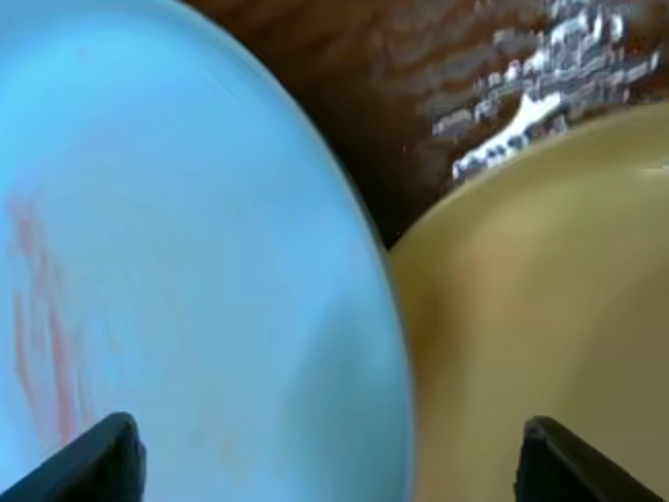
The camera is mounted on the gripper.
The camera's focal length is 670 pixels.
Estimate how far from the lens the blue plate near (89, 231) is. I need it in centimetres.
18.5 centimetres
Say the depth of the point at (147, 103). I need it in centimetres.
16.4 centimetres
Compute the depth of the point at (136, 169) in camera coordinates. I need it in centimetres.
17.3 centimetres
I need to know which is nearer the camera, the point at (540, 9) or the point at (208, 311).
The point at (540, 9)
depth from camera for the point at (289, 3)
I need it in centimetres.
16.7 centimetres
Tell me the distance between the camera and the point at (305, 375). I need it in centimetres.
16.4 centimetres
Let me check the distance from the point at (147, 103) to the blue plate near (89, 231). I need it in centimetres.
4.3 centimetres
